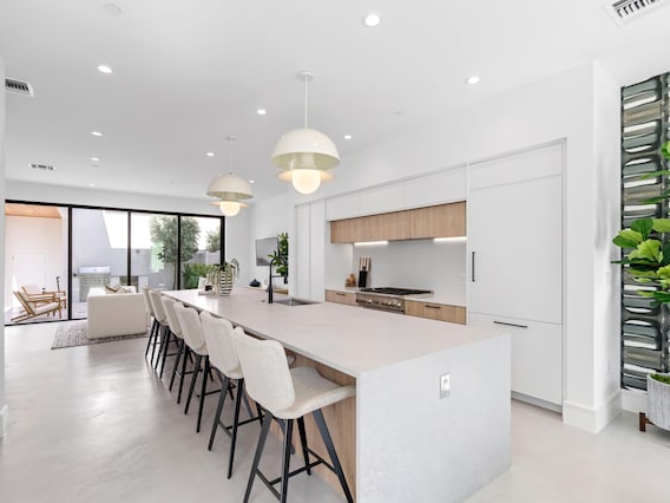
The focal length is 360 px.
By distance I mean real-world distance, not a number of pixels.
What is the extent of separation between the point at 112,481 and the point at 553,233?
358 cm

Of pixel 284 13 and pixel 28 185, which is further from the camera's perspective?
pixel 28 185

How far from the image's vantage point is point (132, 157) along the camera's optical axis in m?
5.39

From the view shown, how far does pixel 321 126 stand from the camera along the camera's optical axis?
406 centimetres

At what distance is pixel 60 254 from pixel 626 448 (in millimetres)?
9916

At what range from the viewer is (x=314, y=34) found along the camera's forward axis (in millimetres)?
2411

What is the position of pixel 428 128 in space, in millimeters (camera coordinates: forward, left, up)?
(3930, -1045, 1368)

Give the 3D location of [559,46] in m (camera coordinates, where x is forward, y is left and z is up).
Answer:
(2.51, -1.61, 1.46)

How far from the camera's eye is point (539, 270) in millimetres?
3039

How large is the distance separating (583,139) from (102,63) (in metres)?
3.78

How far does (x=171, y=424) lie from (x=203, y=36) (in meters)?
2.87

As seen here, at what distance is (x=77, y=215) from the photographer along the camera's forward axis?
781cm

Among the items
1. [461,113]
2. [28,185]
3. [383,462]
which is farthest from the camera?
[28,185]

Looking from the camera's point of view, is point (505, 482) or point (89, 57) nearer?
point (505, 482)

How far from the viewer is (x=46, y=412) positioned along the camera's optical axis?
10.1 feet

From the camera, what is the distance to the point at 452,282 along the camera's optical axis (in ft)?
14.1

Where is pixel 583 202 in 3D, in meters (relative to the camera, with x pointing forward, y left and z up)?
(2.74, -1.94, 0.38)

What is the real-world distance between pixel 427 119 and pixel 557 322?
237 cm

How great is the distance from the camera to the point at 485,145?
3.39m

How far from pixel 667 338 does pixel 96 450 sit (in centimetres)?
434

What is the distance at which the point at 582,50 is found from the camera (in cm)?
254

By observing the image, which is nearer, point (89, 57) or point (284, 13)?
point (284, 13)

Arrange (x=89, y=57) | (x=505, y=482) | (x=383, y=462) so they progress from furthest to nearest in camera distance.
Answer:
(x=89, y=57)
(x=505, y=482)
(x=383, y=462)
